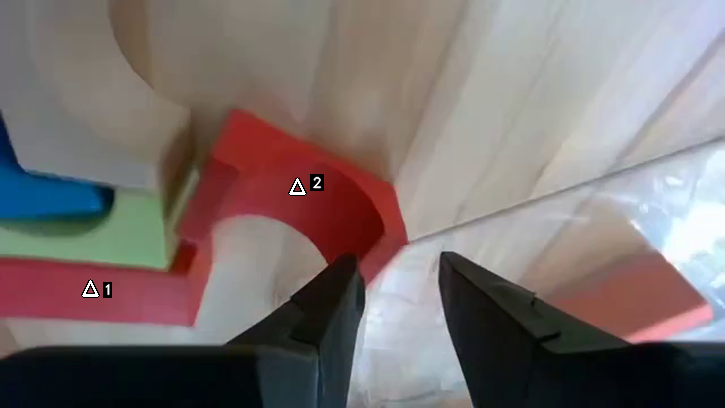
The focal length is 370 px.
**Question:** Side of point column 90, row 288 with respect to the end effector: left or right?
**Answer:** That's left.

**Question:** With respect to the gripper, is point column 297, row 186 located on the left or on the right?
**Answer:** Left, I think.

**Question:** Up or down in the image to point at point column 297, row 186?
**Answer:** It's up.

